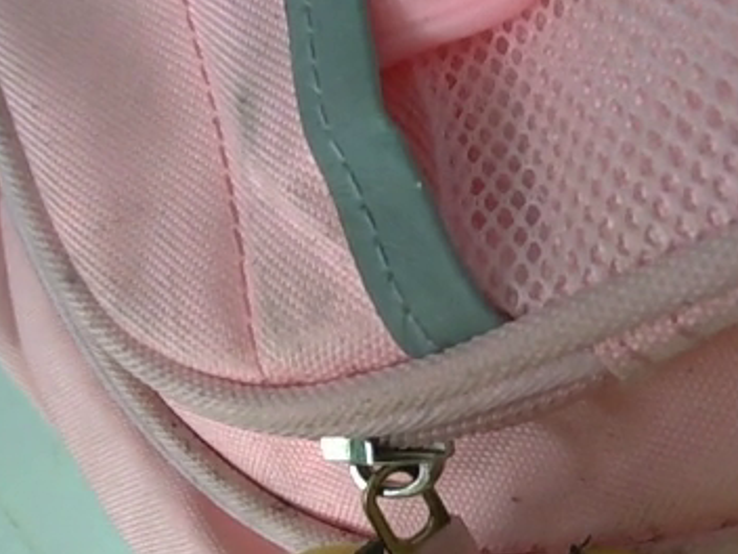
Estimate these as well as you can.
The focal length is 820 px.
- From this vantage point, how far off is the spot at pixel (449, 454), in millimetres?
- That's 89 mm.
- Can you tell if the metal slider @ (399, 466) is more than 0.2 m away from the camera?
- No
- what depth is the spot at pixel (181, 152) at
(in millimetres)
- Its depth is about 105 mm.
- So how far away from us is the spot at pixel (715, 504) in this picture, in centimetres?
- Looks like 9.0 cm.
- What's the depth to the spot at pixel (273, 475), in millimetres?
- Its depth is about 107 mm.
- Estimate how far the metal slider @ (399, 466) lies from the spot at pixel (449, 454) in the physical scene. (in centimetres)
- Straight line: 0.6 cm.
